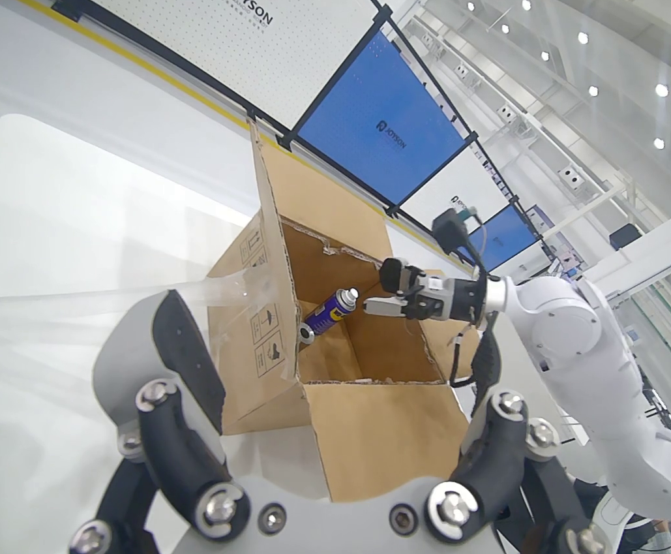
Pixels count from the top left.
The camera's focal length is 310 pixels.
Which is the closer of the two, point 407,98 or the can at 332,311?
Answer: the can at 332,311
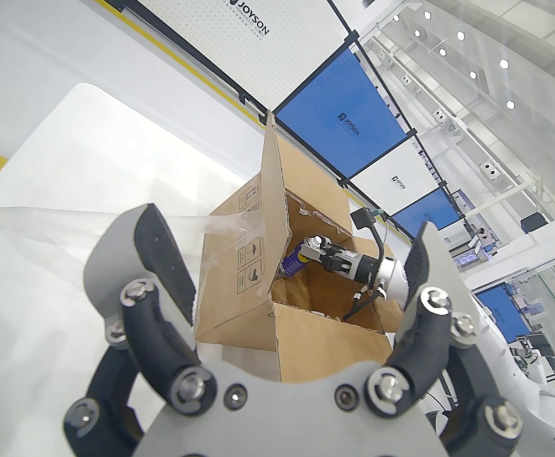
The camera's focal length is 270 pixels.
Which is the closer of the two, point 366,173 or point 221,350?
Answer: point 221,350
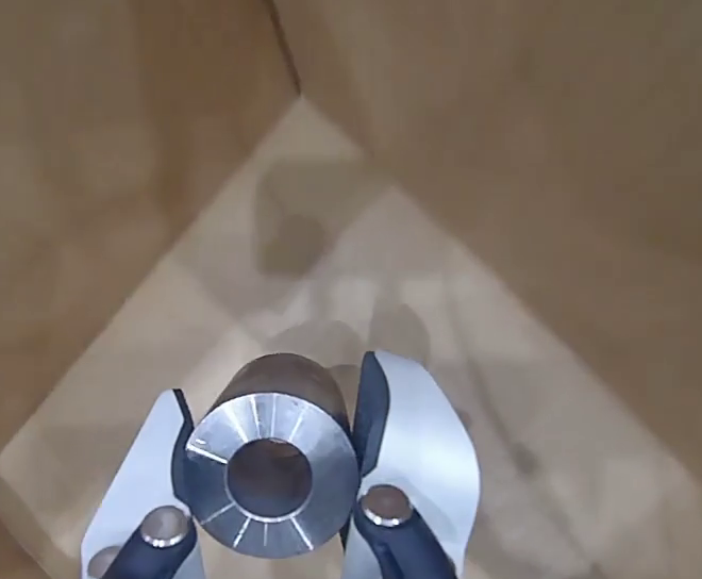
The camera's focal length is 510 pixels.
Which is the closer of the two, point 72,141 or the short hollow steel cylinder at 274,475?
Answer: the short hollow steel cylinder at 274,475
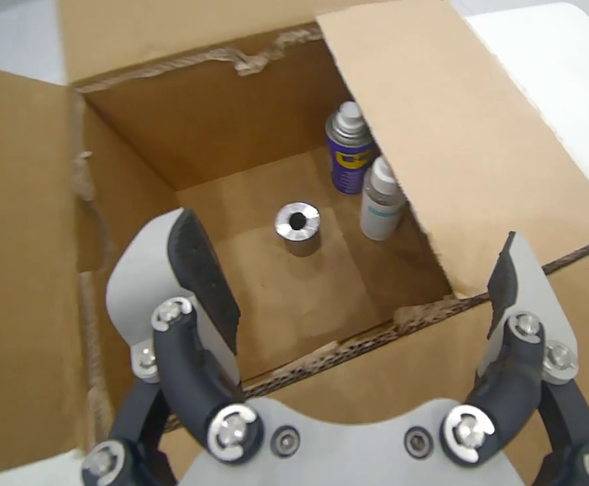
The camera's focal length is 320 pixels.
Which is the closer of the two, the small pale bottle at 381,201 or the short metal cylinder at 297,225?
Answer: the small pale bottle
